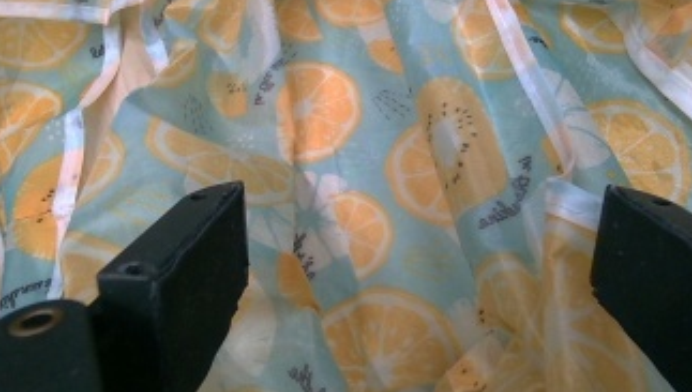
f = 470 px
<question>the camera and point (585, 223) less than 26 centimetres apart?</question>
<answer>Yes</answer>
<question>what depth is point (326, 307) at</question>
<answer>~16.3 centimetres</answer>
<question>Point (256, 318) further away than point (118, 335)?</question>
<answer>Yes</answer>
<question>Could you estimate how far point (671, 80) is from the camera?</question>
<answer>~14.2 centimetres</answer>
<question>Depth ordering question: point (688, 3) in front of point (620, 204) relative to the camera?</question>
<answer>No</answer>
